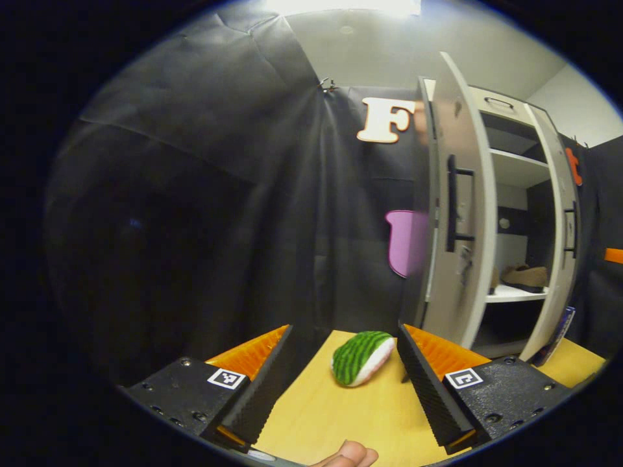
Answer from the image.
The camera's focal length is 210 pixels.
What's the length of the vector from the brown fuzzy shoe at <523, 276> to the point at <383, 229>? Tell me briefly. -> Best guess: 54.7 cm.
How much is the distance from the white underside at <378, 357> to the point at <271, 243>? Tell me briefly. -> Estimated: 47.3 cm.
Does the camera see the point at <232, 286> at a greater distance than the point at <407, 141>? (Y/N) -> N.
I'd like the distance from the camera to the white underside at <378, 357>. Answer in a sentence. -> I'd estimate 46.6 cm.
